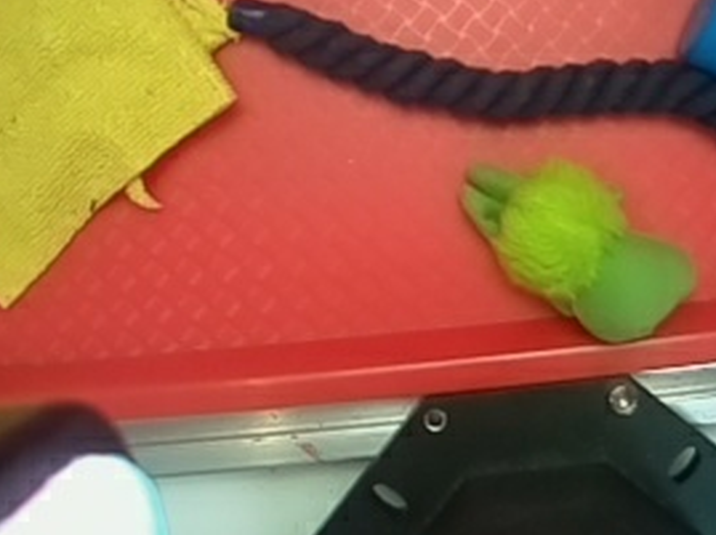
i need the depth for the fuzzy green plush toy near x=573, y=248
Round it. Tell me briefly. It may not be in the frame, in which case answer can't see it. Around 25 cm.
